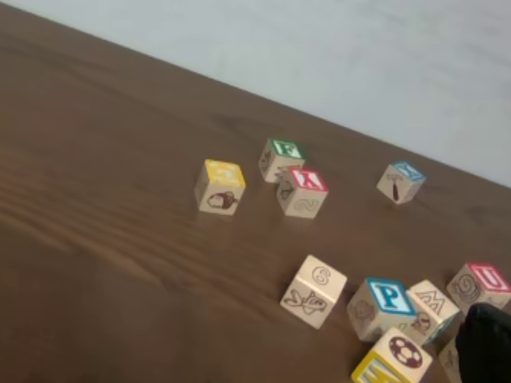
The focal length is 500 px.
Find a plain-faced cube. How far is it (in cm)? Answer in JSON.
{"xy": [315, 288], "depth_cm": 31.6}
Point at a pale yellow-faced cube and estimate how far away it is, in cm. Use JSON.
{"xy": [219, 187], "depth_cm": 38.5}
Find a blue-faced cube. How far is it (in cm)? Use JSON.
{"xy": [380, 305], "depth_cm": 32.2}
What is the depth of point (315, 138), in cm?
56.9
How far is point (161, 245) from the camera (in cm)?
34.8
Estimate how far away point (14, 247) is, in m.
0.307
